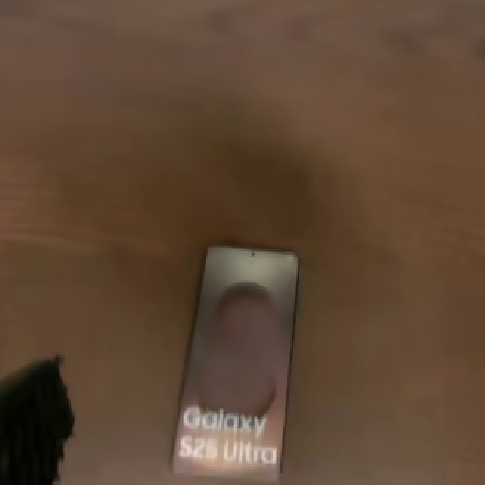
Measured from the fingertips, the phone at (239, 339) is 280mm away.
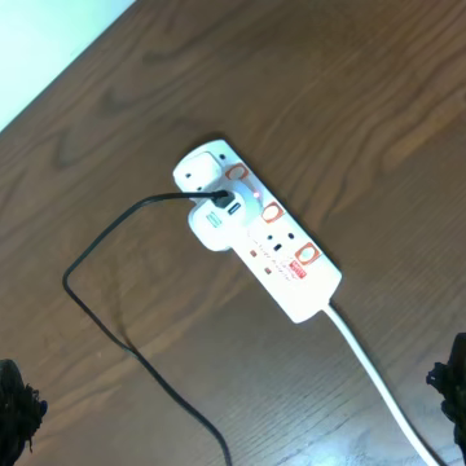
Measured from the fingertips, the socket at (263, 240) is 335mm away.
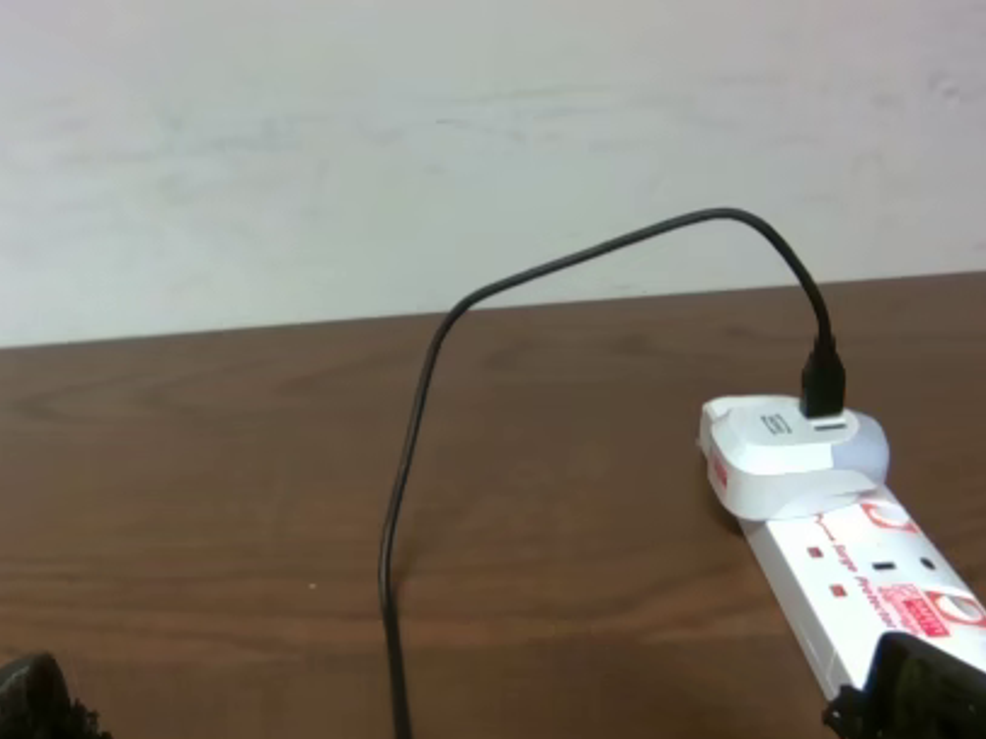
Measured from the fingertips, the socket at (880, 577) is 264mm away.
